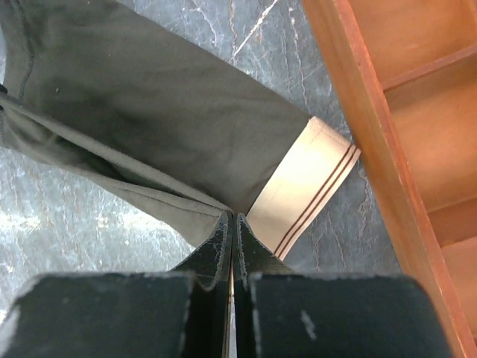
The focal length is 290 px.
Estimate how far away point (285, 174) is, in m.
0.18
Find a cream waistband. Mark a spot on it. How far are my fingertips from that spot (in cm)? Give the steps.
Where the fingertips would meet: at (233, 220), depth ≈ 14.9 cm
Cream waistband: at (305, 183), depth ≈ 17.4 cm
Forward = object depth − fingertip depth = 17.4 − 14.9 = 2.5 cm
Right of the fingertips ≈ 4.3 cm
Down from the fingertips ≈ -1.9 cm
Distance = √(forward² + right² + down²) = √(2.5² + 4.3² + (-1.9)²) = 5.3 cm
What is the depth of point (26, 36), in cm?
19.1
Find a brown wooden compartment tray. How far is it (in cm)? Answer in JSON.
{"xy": [373, 142], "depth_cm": 15.3}
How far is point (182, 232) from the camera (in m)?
0.19
